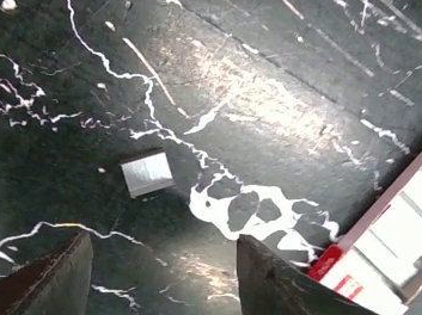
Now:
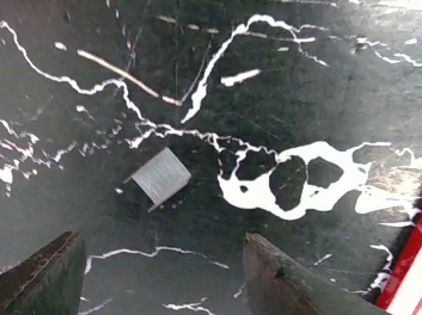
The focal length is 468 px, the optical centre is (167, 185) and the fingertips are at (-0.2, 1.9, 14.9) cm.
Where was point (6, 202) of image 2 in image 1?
out of view
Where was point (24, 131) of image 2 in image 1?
[32, 82]
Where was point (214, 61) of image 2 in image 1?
[231, 97]
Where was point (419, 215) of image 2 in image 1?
[315, 261]
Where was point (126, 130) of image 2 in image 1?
[134, 121]
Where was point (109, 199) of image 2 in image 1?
[88, 174]
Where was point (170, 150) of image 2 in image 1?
[164, 153]
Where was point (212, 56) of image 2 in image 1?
[231, 93]
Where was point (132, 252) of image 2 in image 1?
[86, 229]
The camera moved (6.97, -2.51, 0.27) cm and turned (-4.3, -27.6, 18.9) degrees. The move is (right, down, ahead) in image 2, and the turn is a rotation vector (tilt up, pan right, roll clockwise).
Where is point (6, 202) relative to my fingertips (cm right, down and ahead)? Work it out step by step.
In image 1: out of view, so can't triangulate
Estimated depth ≈ 17.2 cm
Right of the camera = (x - centre x) × depth / focal length = (6 - 167) × 17.2 / 468 = -5.9 cm
Down from the camera = (y - centre y) × depth / focal length = (202 - 185) × 17.2 / 468 = 0.6 cm
Offset = (right, down, depth) - fingertips = (-5.9, 0.6, 17.2) - (-0.2, 1.9, 14.9) = (-5.7, -1.3, 2.3) cm
If I closed now, would that point be between the fingertips? no
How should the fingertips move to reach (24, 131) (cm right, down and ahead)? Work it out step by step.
In image 1: (32, 82)
Lens distortion: small
Without the rotation = (32, 82) rotated by (4.3, 27.6, -18.9) degrees = (226, 61)
Parallax in x = 226 - 24 = 202 px
Pixels from centre = 226 - 167 = 59 px
Depth = (focal length × move right - pixels from centre × move ahead) / parallax = (468 × 6.97 - 59 × 0.27) / 202 = (3261.96 - 15.93) / 202 = 3246.03 / 202 = 16.1 cm
Right of the camera = (x - centre x) × depth / focal length = (24 - 167) × 16.1 / 468 = -4.9 cm
Down from the camera = (y - centre y) × depth / focal length = (131 - 185) × 16.1 / 468 = -1.9 cm
Offset = (right, down, depth) - fingertips = (-4.9, -1.9, 16.1) - (-0.2, 1.9, 14.9) = (-4.7, -3.8, 1.2) cm
If I closed now, would that point be between the fingertips? no
